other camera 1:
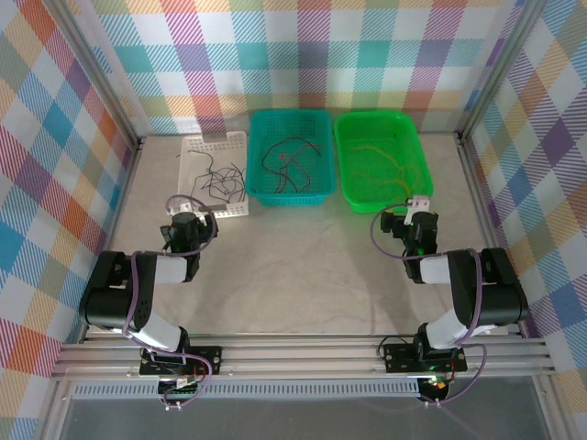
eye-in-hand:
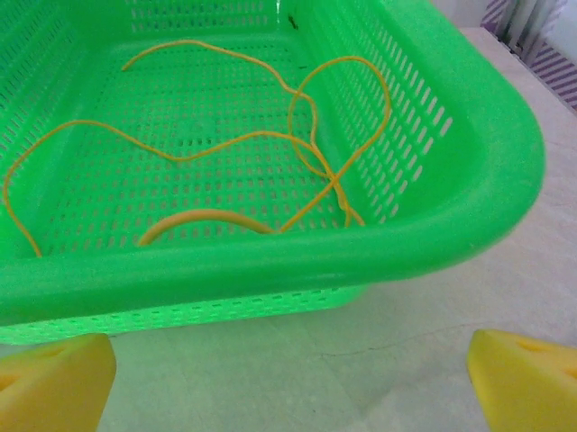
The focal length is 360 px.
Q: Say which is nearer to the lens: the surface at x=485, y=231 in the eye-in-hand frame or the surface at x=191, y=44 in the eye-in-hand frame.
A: The surface at x=485, y=231 in the eye-in-hand frame
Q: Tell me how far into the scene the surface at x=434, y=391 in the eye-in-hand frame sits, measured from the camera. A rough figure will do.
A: About 15 cm
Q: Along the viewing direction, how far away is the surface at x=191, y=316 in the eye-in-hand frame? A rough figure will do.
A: About 15 cm
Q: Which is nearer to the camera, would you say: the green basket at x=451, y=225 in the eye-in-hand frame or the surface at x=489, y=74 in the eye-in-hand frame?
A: The green basket at x=451, y=225 in the eye-in-hand frame
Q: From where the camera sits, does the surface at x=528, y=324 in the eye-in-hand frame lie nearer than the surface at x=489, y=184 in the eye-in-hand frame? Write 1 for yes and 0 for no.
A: 0
